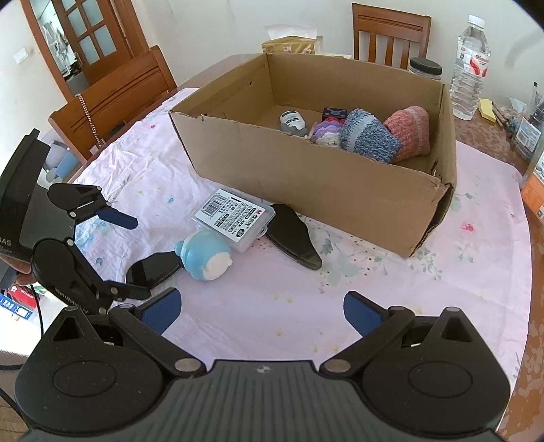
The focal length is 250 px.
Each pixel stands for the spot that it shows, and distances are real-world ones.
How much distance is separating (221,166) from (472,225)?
30.6 cm

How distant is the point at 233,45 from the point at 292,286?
1682mm

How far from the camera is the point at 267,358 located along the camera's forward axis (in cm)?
19.4

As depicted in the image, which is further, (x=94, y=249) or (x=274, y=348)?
(x=94, y=249)

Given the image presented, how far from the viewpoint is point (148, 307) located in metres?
0.09

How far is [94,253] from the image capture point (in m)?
0.29

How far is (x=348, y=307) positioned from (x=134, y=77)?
783 mm

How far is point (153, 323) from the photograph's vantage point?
0.10m

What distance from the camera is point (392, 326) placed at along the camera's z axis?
0.07 m

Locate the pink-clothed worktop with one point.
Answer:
(340,299)

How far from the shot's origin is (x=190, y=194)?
1.051 feet

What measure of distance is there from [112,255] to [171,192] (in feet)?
0.39

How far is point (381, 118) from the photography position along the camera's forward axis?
32.1cm

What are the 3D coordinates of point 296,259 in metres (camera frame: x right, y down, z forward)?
(0.031, 0.025, 0.238)

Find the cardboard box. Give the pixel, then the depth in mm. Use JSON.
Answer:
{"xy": [340, 183], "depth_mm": 193}

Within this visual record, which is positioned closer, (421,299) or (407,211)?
(407,211)

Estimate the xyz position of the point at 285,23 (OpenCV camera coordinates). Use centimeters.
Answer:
(12.5, -116.0, 104.0)

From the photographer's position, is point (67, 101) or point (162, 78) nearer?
point (162, 78)

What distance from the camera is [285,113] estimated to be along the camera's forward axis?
1.200 feet
